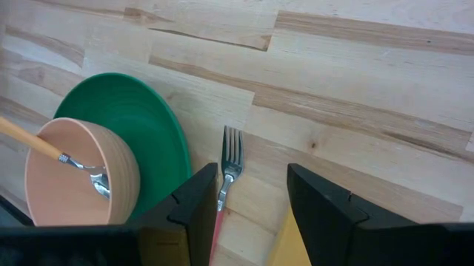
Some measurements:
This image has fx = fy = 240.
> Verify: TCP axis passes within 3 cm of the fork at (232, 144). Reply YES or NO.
NO
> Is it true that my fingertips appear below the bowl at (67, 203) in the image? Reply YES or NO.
NO.
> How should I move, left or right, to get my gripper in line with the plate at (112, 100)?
Left, no doubt.
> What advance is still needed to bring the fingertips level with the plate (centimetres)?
The plate: 22.4 cm.
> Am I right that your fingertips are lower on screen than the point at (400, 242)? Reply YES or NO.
NO.
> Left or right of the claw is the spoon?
Left, as far as I can tell.
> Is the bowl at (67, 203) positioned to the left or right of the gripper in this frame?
Confirmed: left.
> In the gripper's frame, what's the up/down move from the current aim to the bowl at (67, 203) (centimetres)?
You need 14.8 cm down.
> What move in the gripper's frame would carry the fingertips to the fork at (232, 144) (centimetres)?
It's 1.4 cm left, 5.1 cm down and 15.2 cm forward in the gripper's frame.
